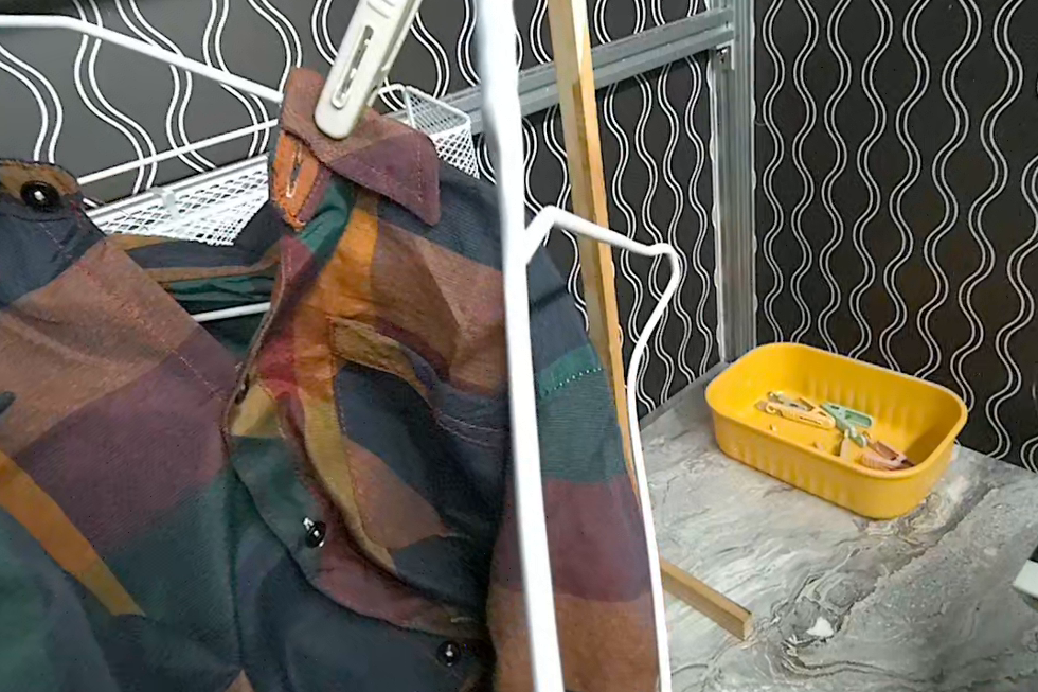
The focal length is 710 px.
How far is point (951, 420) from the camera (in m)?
0.710
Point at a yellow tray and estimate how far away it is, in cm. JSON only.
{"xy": [916, 412], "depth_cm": 75.2}
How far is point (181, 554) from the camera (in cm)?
29.5
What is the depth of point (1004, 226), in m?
0.684
